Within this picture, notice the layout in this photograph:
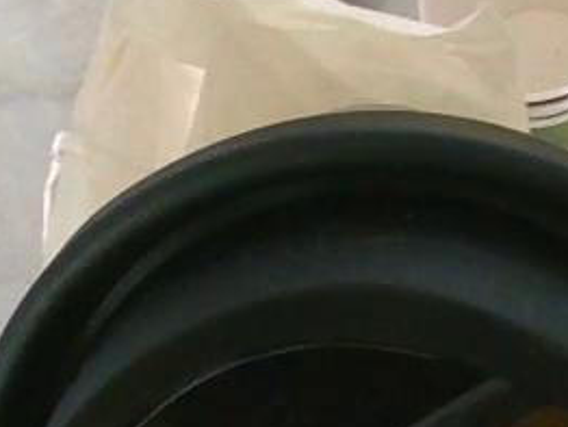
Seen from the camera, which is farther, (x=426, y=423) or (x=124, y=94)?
(x=124, y=94)

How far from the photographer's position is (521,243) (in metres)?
0.084

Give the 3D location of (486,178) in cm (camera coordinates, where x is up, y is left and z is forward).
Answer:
(0.4, -2.1, 8.7)

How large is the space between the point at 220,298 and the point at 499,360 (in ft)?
0.082

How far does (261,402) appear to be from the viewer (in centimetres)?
8.4

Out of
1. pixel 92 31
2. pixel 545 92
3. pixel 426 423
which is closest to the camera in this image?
pixel 426 423

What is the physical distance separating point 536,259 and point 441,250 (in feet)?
0.037

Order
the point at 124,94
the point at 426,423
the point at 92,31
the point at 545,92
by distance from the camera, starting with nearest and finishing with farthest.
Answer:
the point at 426,423
the point at 124,94
the point at 545,92
the point at 92,31

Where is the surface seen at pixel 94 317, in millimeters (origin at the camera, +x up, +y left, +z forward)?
(-11, 20, 94)

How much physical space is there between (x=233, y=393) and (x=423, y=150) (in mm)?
31

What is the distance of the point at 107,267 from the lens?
92 millimetres

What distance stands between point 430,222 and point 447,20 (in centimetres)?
27.7

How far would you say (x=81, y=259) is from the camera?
9.2 centimetres

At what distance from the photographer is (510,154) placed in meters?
0.085

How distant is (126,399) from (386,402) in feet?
0.081

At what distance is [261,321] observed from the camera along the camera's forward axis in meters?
0.073

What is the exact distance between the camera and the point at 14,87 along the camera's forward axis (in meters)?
0.579

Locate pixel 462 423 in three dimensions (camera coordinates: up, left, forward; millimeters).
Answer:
(-19, -17, 77)

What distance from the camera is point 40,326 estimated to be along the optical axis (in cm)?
9.4

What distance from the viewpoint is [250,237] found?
8.6 centimetres

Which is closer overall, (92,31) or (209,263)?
(209,263)
